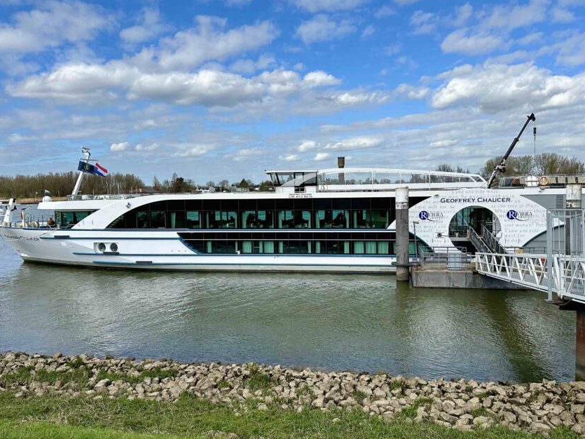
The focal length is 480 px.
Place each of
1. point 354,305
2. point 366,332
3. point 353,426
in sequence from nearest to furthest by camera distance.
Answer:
point 353,426 < point 366,332 < point 354,305

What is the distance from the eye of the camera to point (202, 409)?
31.5ft

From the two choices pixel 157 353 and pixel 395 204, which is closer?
pixel 157 353

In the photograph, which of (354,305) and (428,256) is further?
(428,256)

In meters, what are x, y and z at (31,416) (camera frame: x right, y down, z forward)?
(-4.88, 3.69, 9.14)

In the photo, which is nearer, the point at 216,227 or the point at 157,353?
the point at 157,353

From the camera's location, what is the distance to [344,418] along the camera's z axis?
9.03 m

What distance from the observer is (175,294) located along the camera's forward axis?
23.8 metres

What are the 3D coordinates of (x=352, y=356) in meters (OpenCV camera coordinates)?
(1.80, 4.08, 14.29)

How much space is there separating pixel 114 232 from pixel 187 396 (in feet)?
71.9

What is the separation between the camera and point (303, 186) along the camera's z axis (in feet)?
96.3

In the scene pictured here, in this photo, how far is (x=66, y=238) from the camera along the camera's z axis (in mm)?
30889

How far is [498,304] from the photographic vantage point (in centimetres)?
2054

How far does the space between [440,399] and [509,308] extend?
11652mm

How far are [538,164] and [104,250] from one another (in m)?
53.5

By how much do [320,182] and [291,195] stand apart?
2404 millimetres

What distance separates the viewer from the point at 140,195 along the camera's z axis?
3210cm

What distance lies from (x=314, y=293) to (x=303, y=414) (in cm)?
1417

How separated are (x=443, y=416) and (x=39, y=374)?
949 cm

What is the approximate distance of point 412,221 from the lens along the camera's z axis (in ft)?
88.9

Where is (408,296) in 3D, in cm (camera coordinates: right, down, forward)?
(535, 358, 2208)

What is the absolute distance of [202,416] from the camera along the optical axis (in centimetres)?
917

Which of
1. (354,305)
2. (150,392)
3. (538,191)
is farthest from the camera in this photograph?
(538,191)
